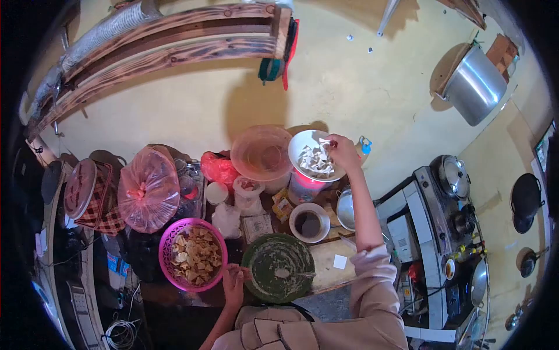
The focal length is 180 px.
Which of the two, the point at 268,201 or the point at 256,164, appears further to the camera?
the point at 268,201

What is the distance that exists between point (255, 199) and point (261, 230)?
11.7 cm

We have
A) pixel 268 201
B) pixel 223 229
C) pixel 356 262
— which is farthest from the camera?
pixel 268 201

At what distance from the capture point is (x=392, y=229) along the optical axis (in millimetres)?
1471

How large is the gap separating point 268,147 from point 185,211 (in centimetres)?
42.1

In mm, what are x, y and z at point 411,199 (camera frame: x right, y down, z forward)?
(981, 181, 1153)

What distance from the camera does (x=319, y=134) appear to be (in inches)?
22.52

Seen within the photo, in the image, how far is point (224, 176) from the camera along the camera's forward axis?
585 millimetres

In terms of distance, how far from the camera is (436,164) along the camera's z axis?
3.435 ft

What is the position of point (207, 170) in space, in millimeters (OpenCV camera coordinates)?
(-303, -19, 636)

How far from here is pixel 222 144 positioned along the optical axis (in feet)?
2.27

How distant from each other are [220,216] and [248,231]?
0.13 metres

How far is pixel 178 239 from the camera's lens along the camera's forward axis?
1.770 ft

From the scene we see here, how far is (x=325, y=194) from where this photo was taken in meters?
0.81

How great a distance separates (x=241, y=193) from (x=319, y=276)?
1.384ft

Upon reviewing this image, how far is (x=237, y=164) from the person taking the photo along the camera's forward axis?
22.15 inches

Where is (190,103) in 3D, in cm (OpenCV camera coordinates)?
(-31.8, -23.9, 49.5)

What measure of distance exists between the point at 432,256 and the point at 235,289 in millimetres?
1384

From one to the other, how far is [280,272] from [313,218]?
43.9 centimetres

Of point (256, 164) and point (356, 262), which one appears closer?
point (356, 262)

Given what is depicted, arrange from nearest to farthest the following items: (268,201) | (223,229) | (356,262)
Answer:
(356,262) → (223,229) → (268,201)

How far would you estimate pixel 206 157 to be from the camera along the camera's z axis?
0.65 m

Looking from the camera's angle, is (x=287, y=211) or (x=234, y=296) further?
(x=287, y=211)
